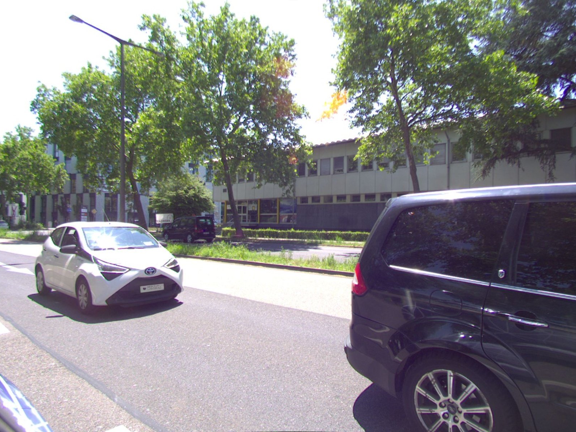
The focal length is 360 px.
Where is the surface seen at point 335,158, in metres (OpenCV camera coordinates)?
(4.45, -5.17, 33.13)

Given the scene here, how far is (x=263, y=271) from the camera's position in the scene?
1108 cm

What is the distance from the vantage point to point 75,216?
63.8 meters

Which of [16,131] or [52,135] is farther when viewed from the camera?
[16,131]

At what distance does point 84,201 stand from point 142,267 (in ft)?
235

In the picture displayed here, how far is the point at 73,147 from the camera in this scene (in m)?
30.8

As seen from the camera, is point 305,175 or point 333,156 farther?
point 305,175

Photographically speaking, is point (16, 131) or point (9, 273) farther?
point (16, 131)

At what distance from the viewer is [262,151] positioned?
78.1 ft

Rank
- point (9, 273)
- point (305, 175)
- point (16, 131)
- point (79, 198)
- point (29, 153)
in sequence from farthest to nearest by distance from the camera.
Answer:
1. point (79, 198)
2. point (16, 131)
3. point (29, 153)
4. point (305, 175)
5. point (9, 273)

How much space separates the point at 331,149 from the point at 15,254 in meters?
24.6

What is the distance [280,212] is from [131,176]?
15137mm

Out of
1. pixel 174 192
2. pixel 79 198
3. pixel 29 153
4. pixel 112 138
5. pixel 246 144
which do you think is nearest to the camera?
pixel 246 144

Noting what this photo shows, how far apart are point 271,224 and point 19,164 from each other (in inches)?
1695

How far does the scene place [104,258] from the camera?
20.3 feet

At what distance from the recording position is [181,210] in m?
48.4

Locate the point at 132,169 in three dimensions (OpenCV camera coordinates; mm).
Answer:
(-15114, -4386, 35230)

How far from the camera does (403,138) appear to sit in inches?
780

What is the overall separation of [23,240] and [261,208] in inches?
855

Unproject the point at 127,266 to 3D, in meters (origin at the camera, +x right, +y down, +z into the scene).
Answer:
(-2.74, 0.84, 6.20)

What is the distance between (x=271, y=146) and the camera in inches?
974

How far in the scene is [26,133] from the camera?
202 feet

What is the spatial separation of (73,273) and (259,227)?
34332 millimetres
